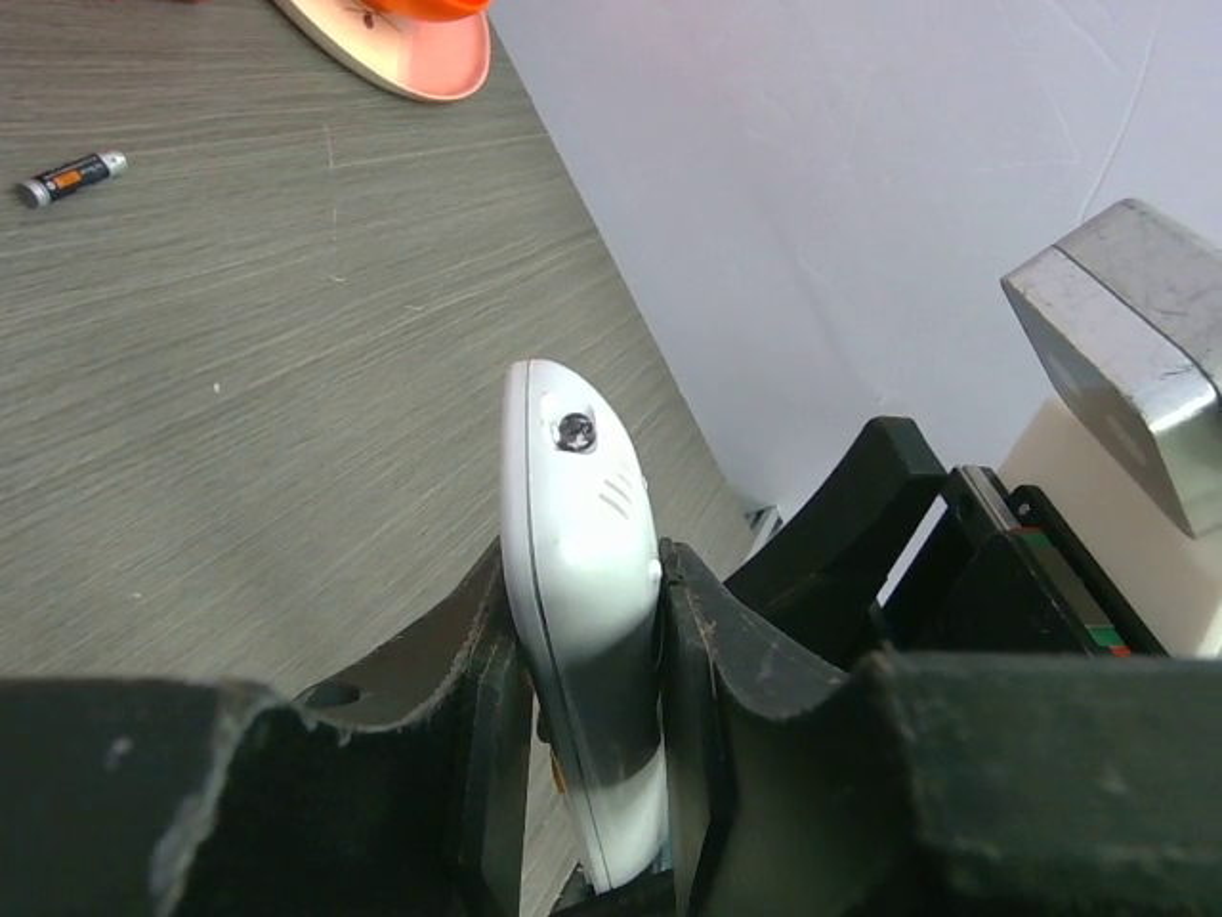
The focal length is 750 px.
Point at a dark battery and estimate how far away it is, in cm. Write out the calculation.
Pixel: (44, 190)
Opposite edges: (22, 198), (125, 156)
Span in pixels = sqrt((125 - 22)**2 + (198 - 156)**2) = 111 px
Real span ~ 4.0 cm
Depth = focal length * real span / span in pixels = 750 * 4.0 / 111 = 27.0 cm
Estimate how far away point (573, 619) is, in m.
0.099
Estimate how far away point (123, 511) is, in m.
0.267
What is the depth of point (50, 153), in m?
0.283
